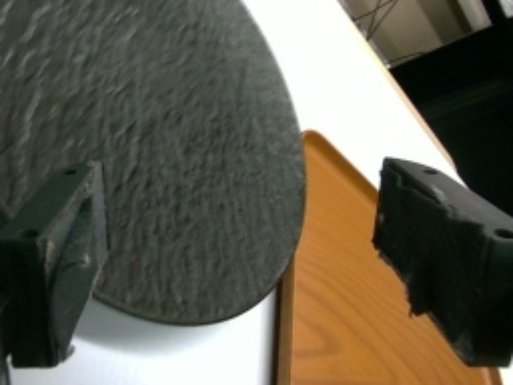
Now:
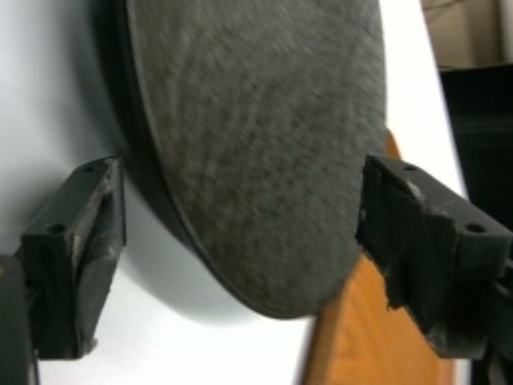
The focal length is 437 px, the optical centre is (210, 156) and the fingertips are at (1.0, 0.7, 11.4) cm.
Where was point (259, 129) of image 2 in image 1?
[144, 164]
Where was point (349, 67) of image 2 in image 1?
[243, 87]
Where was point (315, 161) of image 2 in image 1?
[222, 178]
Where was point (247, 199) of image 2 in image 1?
[140, 229]
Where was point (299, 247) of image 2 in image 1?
[216, 258]
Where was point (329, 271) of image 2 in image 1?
[259, 273]
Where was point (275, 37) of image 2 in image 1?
[145, 83]
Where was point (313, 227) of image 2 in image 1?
[232, 238]
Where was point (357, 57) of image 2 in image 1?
[249, 76]
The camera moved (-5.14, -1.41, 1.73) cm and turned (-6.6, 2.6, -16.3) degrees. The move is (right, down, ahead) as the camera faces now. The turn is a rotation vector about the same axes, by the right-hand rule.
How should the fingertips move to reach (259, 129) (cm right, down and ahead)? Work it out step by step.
Same point in image 1: (144, 164)
Lens distortion: small
Corrected for the turn = (144, 164) rotated by (6.6, -2.6, 16.3) degrees = (131, 92)
Disparity in x = 131 − 259 = -128 px
Pixels from centre = 131 − 210 = -79 px
Depth = (focal length × move right − pixels from centre × move ahead) ÷ disparity = (437 × (-5.14) − (-79) × 1.73) ÷ (-128) = (-2246.18 − (-136.67)) ÷ (-128) = -2109.51 ÷ (-128) = 16.5 cm
Right of the camera = (x − centre x) × depth ÷ focal length = (259 − 210) × 16.5 ÷ 437 = 1.9 cm
Down from the camera = (y − centre y) × depth ÷ focal length = (129 − 156) × 16.5 ÷ 437 = -1.0 cm
Offset = (right, down, depth) − fingertips = (1.9, -1.0, 16.5) − (1.0, 0.7, 11.4) = (0.9, -1.7, 5.1) cm
Would closing now pinch that exact spot? no
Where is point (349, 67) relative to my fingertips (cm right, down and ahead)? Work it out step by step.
Same point in image 1: (243, 87)
Lens distortion: small
Corrected for the turn = (243, 87) rotated by (6.6, -2.6, 16.3) degrees = (250, 45)
Disparity in x = 250 − 349 = -99 px
Pixels from centre = 250 − 210 = 40 px
Depth = (focal length × move right − pixels from centre × move ahead) ÷ disparity = (437 × (-5.14) − 40 × 1.73) ÷ (-99) = (-2246.18 − 69.2) ÷ (-99) = -2315.38 ÷ (-99) = 23.4 cm
Right of the camera = (x − centre x) × depth ÷ focal length = (349 − 210) × 23.4 ÷ 437 = 7.4 cm
Down from the camera = (y − centre y) × depth ÷ focal length = (67 − 156) × 23.4 ÷ 437 = -4.8 cm
Offset = (right, down, depth) − fingertips = (7.4, -4.8, 23.4) − (1.0, 0.7, 11.4) = (6.4, -5.5, 12.0) cm
Would closing now pinch that exact spot? no
